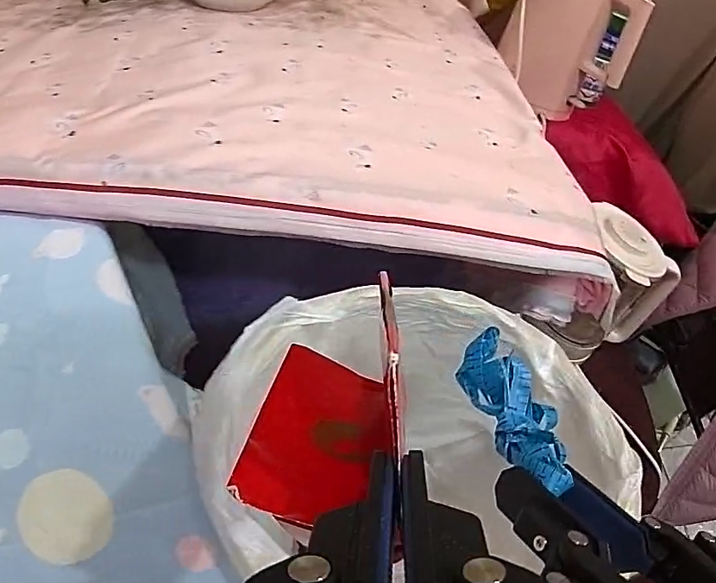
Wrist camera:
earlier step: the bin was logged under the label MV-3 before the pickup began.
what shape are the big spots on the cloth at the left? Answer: roughly round
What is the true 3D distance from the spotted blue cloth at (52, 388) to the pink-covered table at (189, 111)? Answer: approx. 10.4 in
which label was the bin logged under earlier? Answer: the bin was logged under MV-3.
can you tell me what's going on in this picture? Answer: black gripper jaws are over a bin with a white liner, with a folded red card and a crumpled strip of tape in view, next to a table with a patterned pink cover.
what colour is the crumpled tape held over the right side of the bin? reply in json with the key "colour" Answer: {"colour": "blue"}
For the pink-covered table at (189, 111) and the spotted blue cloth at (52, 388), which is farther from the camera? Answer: the pink-covered table
